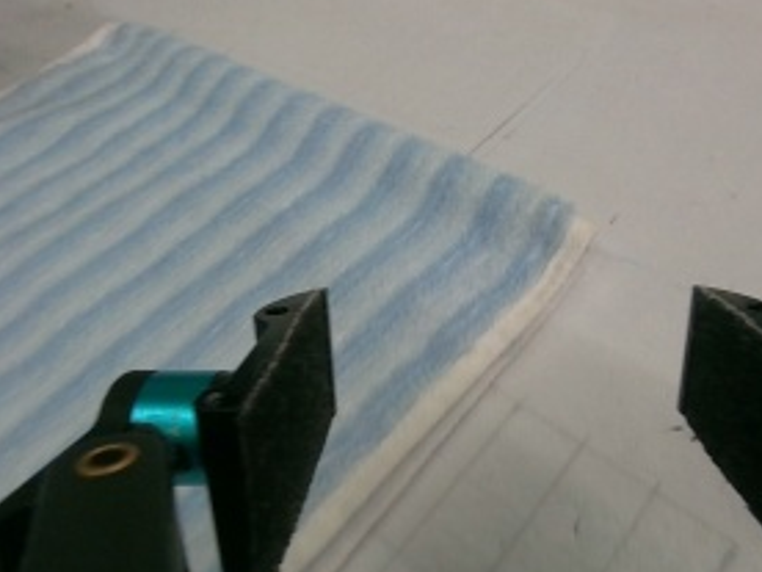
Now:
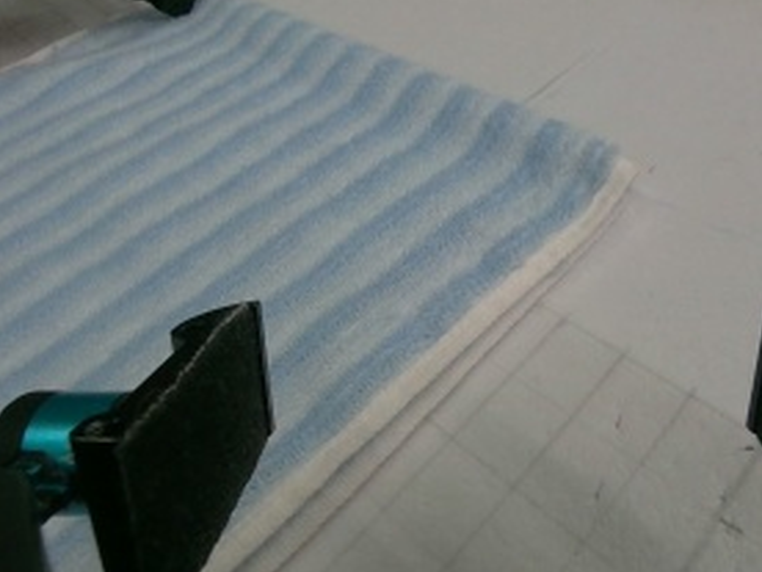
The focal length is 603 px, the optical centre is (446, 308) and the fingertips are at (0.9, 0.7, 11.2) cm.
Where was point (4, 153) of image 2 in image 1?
out of view
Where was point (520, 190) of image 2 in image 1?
[470, 256]
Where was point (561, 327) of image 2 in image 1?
[517, 413]
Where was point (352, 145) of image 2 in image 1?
[292, 210]
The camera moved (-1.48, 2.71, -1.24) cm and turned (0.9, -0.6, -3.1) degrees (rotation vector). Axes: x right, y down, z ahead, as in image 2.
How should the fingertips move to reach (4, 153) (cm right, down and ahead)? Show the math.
Same point in image 1: out of view, so can't triangulate
Estimated depth: about 23.8 cm
Right of the camera: about -17.7 cm
Down from the camera: about -6.2 cm
Offset = (right, down, depth) - fingertips = (-17.7, -6.2, 23.8) - (0.9, 0.7, 11.2) = (-18.6, -6.9, 12.6) cm
Between the fingers? no
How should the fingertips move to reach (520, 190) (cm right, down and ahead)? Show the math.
Same point in image 1: (470, 256)
Lens distortion: small
With the camera's turn undone = (470, 256) rotated by (-0.9, 0.6, 3.1) degrees = (479, 267)
Parallax in y = 267 - 190 = 77 px
Pixels from centre = 267 - 308 = -41 px
Depth = (focal length * move down - pixels from centre * move ahead) / parallax = (603 * 2.71 - (-41) * (-1.24)) / 77 = (1634.13 - 50.84) / 77 = 1583.29 / 77 = 20.6 cm
Right of the camera = (x - centre x) * depth / focal length = (520 - 446) * 20.6 / 603 = 2.5 cm
Down from the camera = (y - centre y) * depth / focal length = (190 - 308) * 20.6 / 603 = -4.0 cm
Offset = (right, down, depth) - fingertips = (2.5, -4.0, 20.6) - (0.9, 0.7, 11.2) = (1.6, -4.7, 9.4) cm
Between the fingers? no
